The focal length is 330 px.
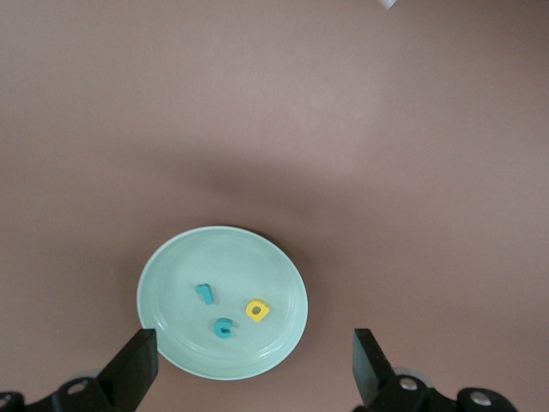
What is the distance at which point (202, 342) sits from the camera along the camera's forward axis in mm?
417

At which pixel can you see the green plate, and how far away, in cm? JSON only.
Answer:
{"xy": [179, 275], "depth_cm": 39.7}

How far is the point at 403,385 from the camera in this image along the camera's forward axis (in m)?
0.102

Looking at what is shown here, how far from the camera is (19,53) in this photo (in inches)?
13.62

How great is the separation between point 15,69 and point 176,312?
1.047ft

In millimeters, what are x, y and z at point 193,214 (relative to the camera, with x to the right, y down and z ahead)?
(-97, 5, 385)

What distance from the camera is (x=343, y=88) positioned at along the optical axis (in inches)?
13.84

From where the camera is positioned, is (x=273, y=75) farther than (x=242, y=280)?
No

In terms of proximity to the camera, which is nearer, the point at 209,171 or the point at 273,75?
the point at 273,75

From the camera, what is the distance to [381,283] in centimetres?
40.3

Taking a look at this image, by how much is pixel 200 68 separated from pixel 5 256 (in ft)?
1.071

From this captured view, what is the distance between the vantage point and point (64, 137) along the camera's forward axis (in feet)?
1.201

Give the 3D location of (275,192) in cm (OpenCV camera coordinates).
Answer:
(-0.2, -1.9, 37.9)

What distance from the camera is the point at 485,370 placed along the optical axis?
43.0 cm

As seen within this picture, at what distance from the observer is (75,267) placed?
402 millimetres

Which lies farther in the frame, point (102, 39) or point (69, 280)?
point (69, 280)

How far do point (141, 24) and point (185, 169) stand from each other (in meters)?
0.154

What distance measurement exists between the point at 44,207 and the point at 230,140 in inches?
9.19
